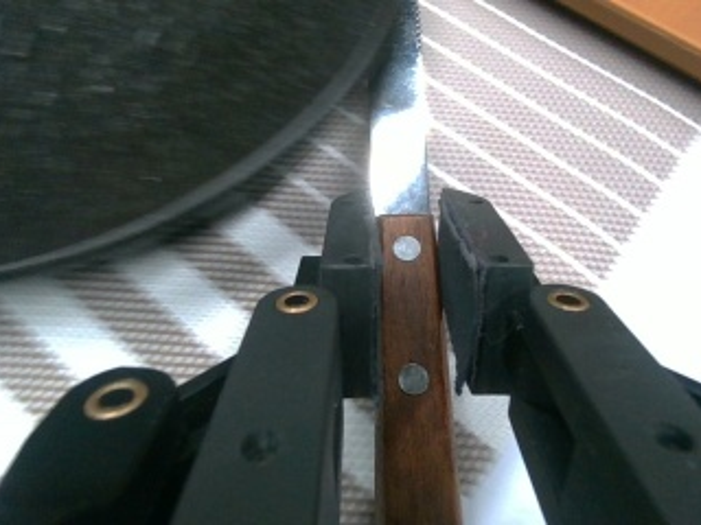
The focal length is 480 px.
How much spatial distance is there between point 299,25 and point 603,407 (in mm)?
117

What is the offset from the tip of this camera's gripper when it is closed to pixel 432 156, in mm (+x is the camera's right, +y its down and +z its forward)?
(11, -25, 22)

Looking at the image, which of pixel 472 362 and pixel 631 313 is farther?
pixel 631 313

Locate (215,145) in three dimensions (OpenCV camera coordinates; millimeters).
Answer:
(-30, -26, 109)

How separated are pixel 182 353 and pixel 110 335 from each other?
17mm

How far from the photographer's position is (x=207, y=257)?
0.389ft

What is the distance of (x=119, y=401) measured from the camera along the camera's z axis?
6.4 centimetres

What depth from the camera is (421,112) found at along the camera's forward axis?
115 mm

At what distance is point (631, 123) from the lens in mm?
133

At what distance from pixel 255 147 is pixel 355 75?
0.030 meters

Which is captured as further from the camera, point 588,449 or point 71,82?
point 71,82

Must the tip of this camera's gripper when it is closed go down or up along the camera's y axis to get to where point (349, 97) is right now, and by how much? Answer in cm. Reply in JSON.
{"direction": "up", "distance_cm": 4.3}

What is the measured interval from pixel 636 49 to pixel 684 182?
4.9cm

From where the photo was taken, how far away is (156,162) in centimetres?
11.0

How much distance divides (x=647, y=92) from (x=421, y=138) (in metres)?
0.081

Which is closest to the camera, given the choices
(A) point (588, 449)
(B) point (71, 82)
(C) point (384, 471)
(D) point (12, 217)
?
(A) point (588, 449)

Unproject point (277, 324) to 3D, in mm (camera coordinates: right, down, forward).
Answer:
(-11, 9, 72)

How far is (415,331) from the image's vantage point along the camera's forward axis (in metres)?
0.091

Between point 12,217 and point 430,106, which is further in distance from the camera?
point 430,106

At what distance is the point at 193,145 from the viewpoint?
111 mm

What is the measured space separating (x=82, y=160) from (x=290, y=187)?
0.048 metres

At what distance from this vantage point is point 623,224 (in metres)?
0.121

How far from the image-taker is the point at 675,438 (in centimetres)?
5.0

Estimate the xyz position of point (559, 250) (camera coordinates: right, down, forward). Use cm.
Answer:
(5.3, -0.3, 11.8)

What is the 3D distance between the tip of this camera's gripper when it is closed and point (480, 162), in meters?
0.039

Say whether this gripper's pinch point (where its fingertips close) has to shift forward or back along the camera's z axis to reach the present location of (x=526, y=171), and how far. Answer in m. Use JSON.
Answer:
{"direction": "forward", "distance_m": 0.020}

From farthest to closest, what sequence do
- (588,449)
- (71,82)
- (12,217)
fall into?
(71,82)
(12,217)
(588,449)
